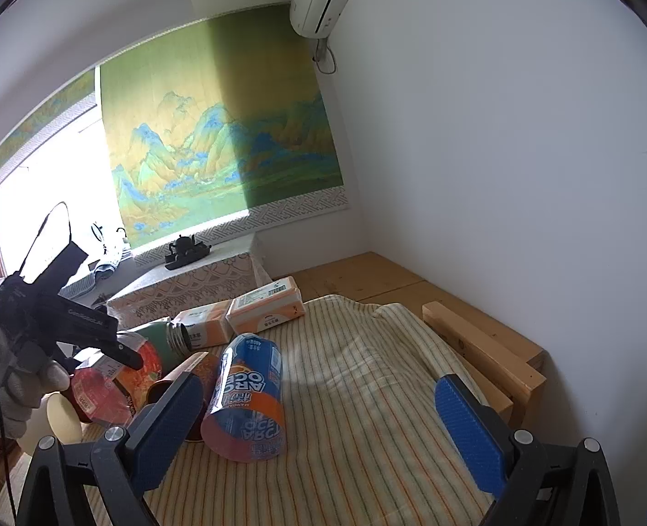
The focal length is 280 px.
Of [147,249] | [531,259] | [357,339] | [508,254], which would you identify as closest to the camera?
[357,339]

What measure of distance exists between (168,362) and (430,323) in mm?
395

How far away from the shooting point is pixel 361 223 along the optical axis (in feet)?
6.150

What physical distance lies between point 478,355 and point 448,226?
30.90 inches

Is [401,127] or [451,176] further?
[401,127]

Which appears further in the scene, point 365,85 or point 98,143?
point 98,143

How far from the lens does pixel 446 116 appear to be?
30.73 inches

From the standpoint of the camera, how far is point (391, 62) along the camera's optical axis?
0.933 meters

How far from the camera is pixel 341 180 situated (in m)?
1.781

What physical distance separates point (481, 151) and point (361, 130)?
90.2 centimetres

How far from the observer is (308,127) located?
1.654m

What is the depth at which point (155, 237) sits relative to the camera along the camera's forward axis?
5.262ft

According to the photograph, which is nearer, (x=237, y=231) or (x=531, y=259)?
(x=531, y=259)

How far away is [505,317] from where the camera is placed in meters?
0.762

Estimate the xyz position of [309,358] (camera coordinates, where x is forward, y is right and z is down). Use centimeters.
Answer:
(31.8, -1.7, 11.2)

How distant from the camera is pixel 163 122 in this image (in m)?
1.440

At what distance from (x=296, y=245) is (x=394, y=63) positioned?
4.066 feet

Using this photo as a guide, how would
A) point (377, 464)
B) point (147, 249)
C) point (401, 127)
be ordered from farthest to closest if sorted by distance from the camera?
point (147, 249) → point (401, 127) → point (377, 464)

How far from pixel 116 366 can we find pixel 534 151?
862 mm

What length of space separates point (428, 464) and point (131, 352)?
0.917ft

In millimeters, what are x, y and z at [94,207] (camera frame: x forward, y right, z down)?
(1999, -2158, -605)

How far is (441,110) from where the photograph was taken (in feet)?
2.587

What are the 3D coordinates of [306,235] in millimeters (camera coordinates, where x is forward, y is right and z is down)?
(1819, -108, -176)
